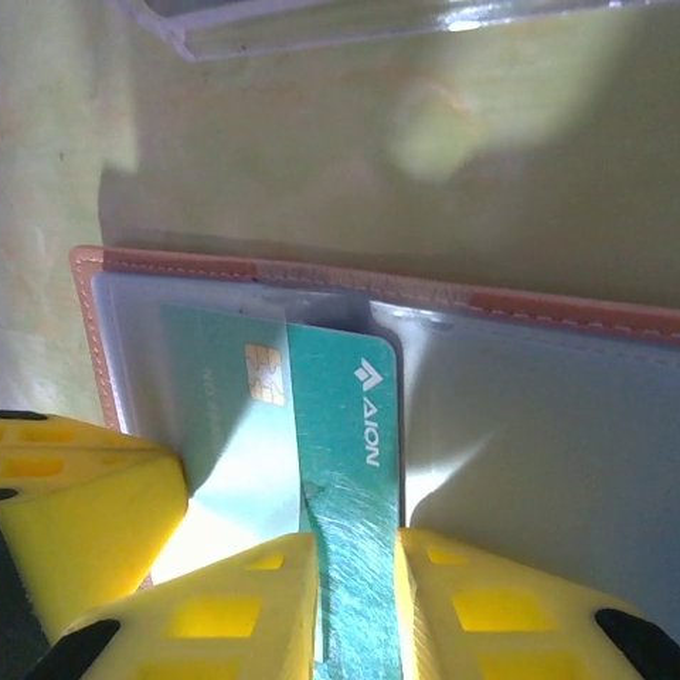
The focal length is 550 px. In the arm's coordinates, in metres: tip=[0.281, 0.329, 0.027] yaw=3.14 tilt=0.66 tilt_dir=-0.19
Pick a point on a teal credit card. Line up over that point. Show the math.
Teal credit card: at (342, 410)
Where the gripper would land: (373, 540)
Error right in the image ≈ -0.006 m
Error up in the image ≈ 0.024 m
Image right, in the arm's axes = (cos(yaw), sin(yaw)) = (cos(3.14), sin(3.14)) = (-1.000, 0.002)
Image up, in the arm's axes = (-sin(yaw), cos(yaw)) = (-0.002, -1.000)
Move = error right × image right + error up × image up = -0.006 × (-1.000, 0.002) + 0.024 × (-0.002, -1.000) = (0.006, -0.024) m
New position = tip + move = (0.281, 0.329) + (0.006, -0.024) = (0.287, 0.305) m
Length of the move = √(0.006² + (-0.024)²) = 0.025 m
Lined up already (within 0.02 m)? 0.025 ≥ 0.02, so no
